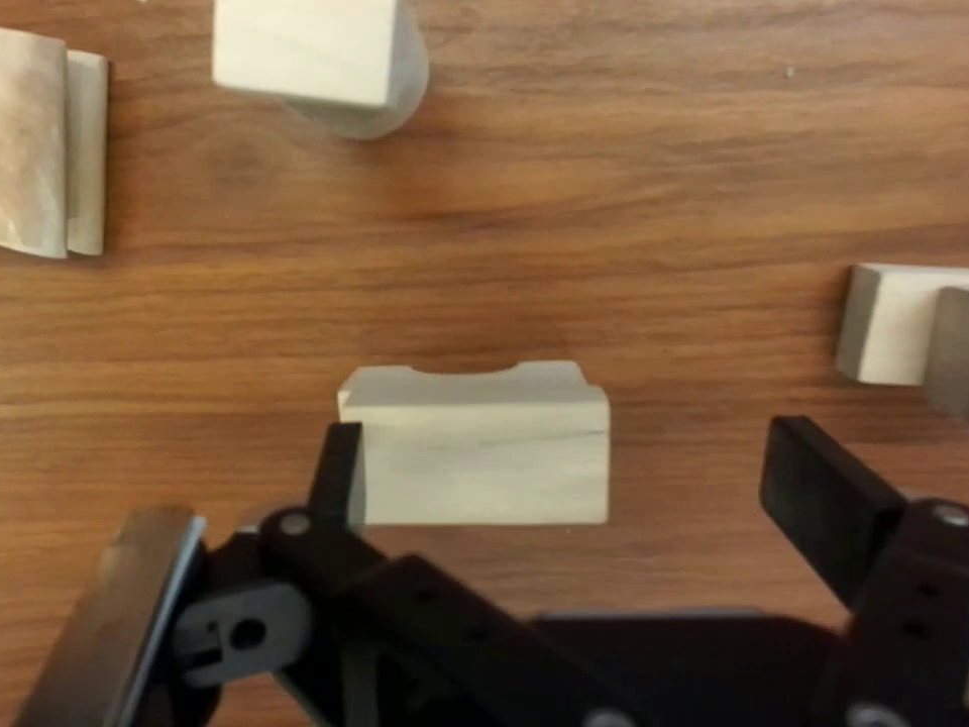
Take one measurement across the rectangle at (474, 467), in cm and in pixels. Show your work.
Physical span ~ 3.9 cm
Edge pixels: (474, 374), (474, 524)
Span in pixels = 524 - 374 = 150 px
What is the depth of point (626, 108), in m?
0.190
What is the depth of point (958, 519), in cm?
11.4
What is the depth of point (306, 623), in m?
0.113
